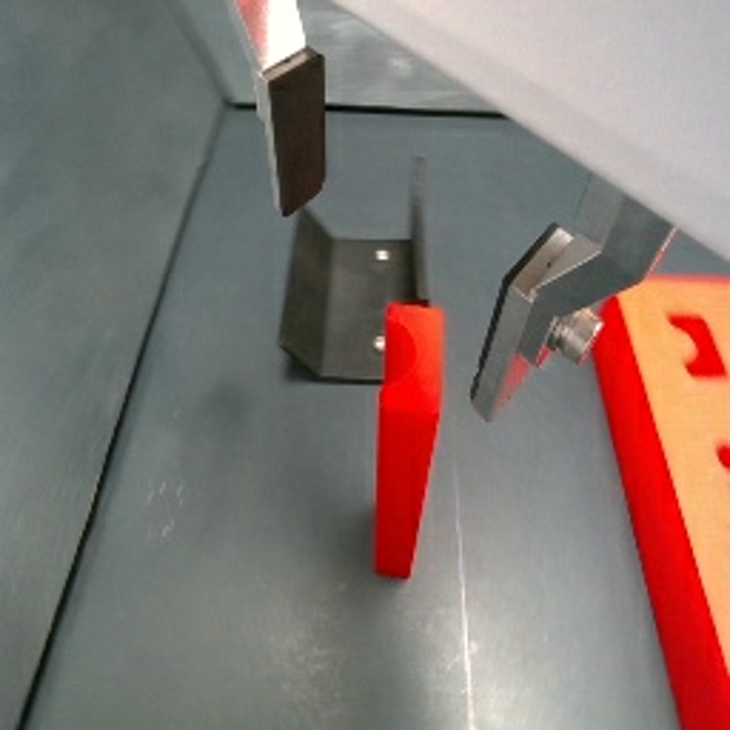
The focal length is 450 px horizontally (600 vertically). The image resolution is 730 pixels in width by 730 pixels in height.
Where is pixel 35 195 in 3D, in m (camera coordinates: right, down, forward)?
(-0.245, -0.099, 0.337)

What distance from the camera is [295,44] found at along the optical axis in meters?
0.126

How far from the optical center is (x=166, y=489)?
315 mm

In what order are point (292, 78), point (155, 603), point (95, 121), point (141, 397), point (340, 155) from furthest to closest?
point (340, 155) > point (95, 121) > point (141, 397) > point (155, 603) > point (292, 78)

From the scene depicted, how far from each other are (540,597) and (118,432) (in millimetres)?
309

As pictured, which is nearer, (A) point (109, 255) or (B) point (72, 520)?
(B) point (72, 520)

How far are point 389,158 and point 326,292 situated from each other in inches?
6.66

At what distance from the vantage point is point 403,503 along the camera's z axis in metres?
0.214

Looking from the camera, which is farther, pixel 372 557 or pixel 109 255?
pixel 109 255

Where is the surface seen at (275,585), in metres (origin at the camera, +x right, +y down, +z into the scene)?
(-0.052, 0.104, 0.284)

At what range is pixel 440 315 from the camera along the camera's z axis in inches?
7.23

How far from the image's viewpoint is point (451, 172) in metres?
0.470

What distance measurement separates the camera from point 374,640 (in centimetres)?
26.8

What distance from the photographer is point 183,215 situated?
0.437 meters

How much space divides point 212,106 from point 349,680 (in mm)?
474

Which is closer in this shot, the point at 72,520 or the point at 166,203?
the point at 72,520

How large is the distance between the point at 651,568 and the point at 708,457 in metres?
0.061

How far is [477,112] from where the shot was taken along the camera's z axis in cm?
51.6

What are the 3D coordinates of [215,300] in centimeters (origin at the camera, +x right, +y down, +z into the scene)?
(-12.5, -4.5, 39.4)

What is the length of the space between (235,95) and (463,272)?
0.321 m

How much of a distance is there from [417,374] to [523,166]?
0.376 meters

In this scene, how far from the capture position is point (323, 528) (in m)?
0.300

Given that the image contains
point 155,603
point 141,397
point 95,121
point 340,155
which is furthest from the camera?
point 340,155
